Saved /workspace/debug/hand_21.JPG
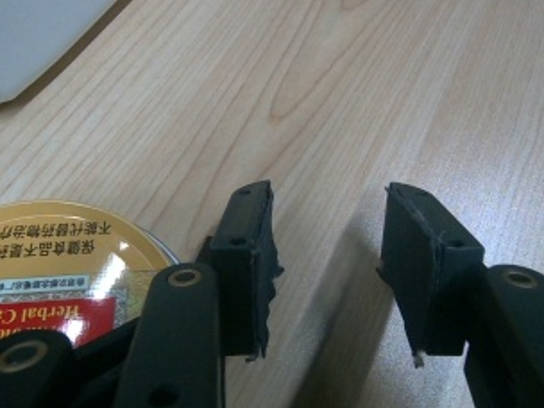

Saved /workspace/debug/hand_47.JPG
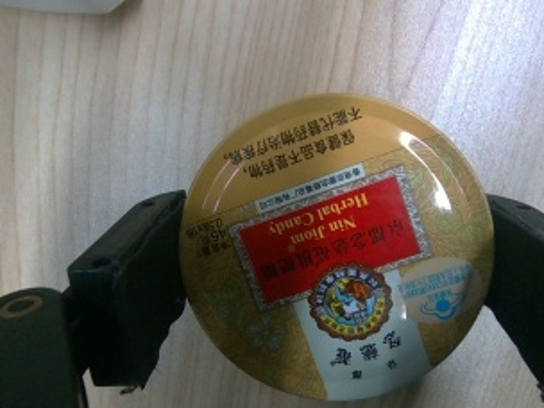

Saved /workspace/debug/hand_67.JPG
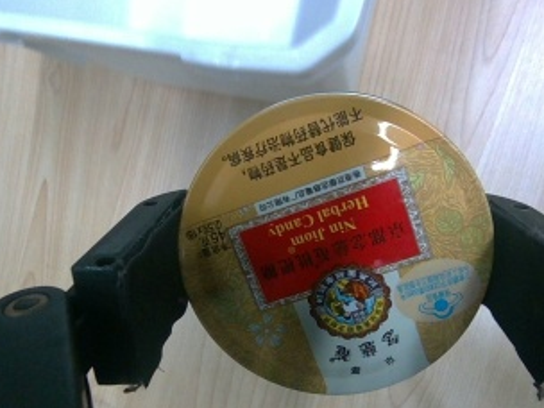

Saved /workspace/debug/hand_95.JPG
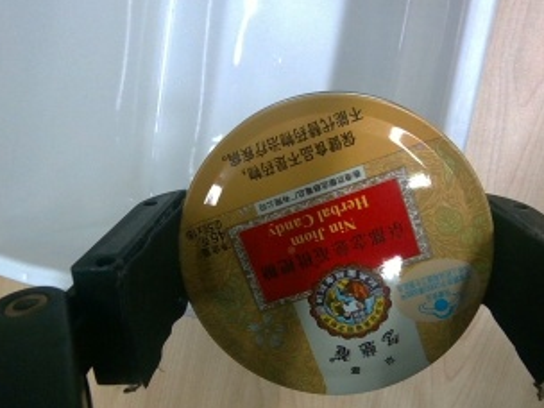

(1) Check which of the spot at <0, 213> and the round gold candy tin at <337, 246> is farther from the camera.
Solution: the spot at <0, 213>
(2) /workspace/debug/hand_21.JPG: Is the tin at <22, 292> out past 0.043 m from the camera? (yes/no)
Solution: yes
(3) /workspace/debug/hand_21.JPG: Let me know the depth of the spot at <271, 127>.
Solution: approx. 0.126 m
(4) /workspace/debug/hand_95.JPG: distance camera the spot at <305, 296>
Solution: approx. 0.083 m
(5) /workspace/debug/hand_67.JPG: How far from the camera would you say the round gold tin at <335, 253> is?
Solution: approx. 0.079 m
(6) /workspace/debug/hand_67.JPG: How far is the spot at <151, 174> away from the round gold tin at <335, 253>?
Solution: approx. 0.218 m
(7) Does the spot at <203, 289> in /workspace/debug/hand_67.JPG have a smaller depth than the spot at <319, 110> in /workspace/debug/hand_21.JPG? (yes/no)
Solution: yes
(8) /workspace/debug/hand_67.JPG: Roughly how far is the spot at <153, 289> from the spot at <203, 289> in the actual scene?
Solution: approx. 0.012 m
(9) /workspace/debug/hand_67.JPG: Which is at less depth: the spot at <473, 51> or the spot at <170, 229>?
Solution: the spot at <170, 229>
